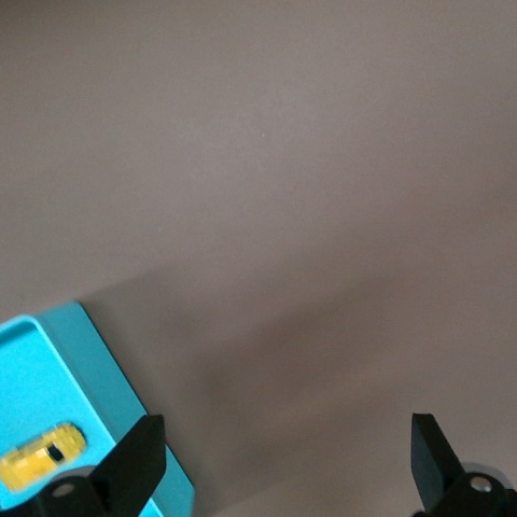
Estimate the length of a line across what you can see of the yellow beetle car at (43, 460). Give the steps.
Actual span ≈ 4.6 cm
Endpoints: (32, 440), (50, 473)
Span in the image = √((50 − 32)² + (473 − 440)²) = 38 px
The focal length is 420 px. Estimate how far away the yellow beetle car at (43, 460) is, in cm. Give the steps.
Distance = focal length × actual span ÷ span in the image = 420 × 4.6 ÷ 38 = 50.8 cm
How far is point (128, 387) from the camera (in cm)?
50.9
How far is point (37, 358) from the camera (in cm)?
51.0
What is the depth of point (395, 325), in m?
0.55
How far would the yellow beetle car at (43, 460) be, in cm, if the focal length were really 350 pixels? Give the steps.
Distance = focal length × actual span ÷ span in the image = 350 × 4.6 ÷ 38 = 42.4 cm
